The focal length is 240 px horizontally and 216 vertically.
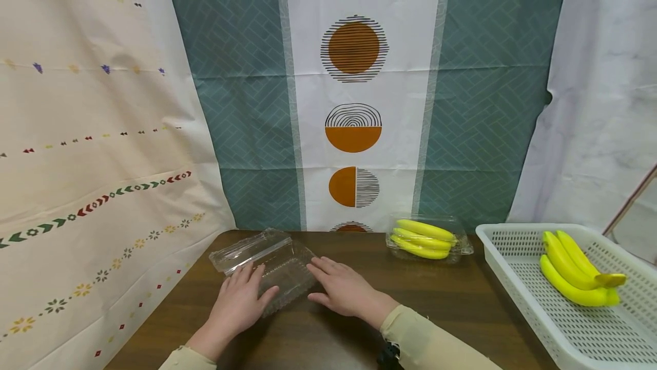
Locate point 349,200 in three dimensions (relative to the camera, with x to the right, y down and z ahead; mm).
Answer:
(56, 49, 745)

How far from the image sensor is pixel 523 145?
0.61 meters

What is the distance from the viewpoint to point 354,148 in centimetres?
67.5

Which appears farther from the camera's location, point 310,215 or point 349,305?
point 310,215

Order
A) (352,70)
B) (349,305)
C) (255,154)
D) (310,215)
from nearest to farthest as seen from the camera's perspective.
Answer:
(349,305) < (352,70) < (255,154) < (310,215)

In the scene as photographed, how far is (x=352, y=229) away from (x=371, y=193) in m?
0.15

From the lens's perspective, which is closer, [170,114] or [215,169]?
[170,114]

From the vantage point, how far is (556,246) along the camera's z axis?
55.6 centimetres

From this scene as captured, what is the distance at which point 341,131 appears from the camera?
0.66 m

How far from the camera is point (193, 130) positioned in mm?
650

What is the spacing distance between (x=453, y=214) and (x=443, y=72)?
43.1 cm

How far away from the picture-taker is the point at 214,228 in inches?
31.13

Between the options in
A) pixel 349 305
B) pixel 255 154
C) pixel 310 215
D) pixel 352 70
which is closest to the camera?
pixel 349 305

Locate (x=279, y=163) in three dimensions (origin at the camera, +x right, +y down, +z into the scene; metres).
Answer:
(-0.151, -0.071, 0.701)

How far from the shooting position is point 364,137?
0.66m

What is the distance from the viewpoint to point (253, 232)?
83.7cm

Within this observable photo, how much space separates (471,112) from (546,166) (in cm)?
28.1

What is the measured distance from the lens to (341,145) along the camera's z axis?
680mm

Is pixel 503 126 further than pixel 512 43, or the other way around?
pixel 503 126

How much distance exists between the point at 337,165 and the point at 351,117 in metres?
0.15

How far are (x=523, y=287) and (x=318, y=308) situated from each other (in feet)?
1.34

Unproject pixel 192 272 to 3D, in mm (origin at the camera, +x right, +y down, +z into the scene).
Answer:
(-388, 267, 674)

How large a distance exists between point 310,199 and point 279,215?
4.85 inches
